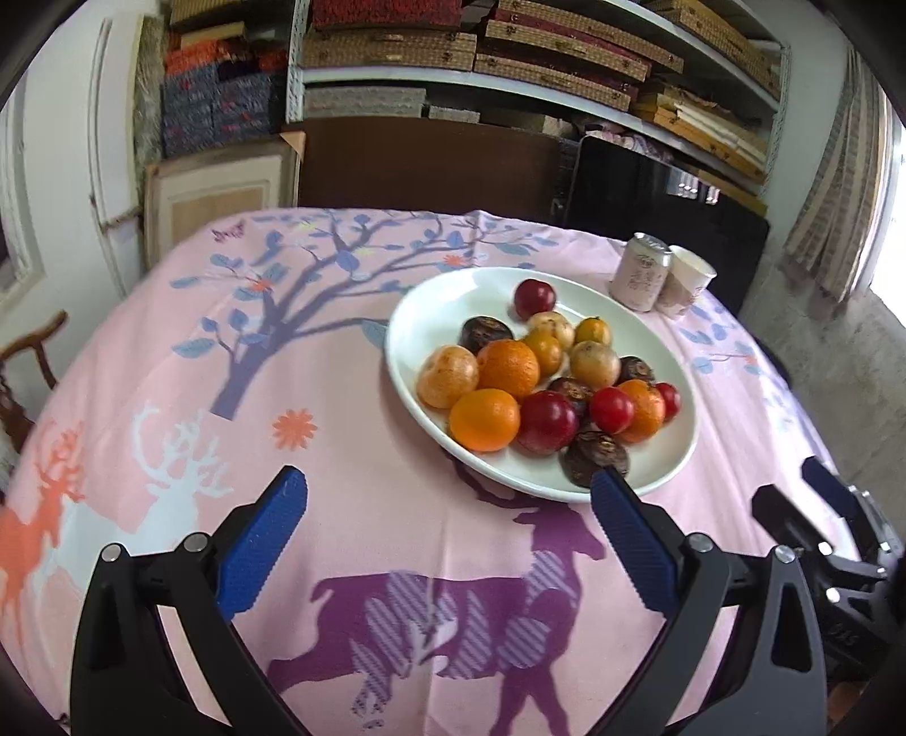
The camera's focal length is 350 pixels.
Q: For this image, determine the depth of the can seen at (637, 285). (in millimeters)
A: 376 millimeters
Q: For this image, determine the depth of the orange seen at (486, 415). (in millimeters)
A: 189 millimeters
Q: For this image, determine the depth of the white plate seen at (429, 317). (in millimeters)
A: 289 millimeters
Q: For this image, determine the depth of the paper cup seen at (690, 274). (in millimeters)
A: 346 millimeters
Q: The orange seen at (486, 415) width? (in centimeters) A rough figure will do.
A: 4 centimeters
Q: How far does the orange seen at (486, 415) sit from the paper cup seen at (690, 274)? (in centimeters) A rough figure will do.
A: 36 centimeters
